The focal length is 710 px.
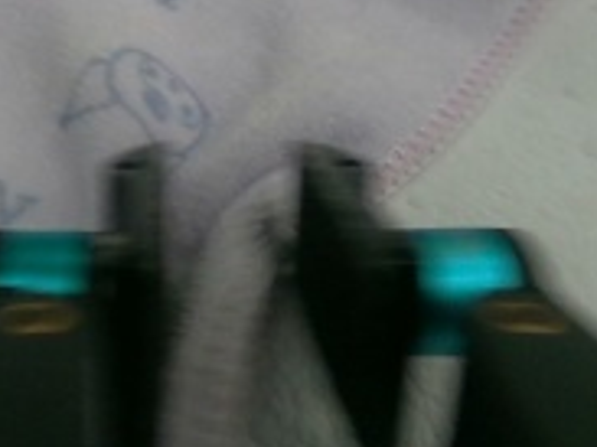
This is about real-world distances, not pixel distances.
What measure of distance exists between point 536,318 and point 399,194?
0.117 feet

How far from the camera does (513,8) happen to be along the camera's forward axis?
0.13m

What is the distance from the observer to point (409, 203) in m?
0.11

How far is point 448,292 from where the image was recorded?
77 millimetres

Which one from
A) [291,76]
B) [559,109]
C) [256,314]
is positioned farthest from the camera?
[559,109]

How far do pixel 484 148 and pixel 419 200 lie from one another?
2.2 cm

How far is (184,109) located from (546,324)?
62 mm

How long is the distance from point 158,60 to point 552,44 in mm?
73

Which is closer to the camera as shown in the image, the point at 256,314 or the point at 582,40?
the point at 256,314

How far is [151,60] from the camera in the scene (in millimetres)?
117

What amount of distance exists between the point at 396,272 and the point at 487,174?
5.4 cm

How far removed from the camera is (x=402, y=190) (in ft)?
0.35

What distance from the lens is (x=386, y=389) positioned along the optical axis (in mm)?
79

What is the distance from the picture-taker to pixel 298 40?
117mm

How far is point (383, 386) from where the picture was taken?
79 mm

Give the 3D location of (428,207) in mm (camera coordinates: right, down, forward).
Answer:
(19, -3, 114)

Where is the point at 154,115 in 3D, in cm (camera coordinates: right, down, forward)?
(-2.3, -1.7, 11.1)

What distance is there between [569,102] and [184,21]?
0.227 feet

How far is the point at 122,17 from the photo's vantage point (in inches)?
4.83

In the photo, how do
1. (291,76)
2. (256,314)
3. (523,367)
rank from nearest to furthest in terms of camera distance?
(523,367) → (256,314) → (291,76)

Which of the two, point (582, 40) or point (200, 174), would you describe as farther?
point (582, 40)

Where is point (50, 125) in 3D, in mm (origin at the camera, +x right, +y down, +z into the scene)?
(-41, -16, 111)

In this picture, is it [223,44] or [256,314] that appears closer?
[256,314]
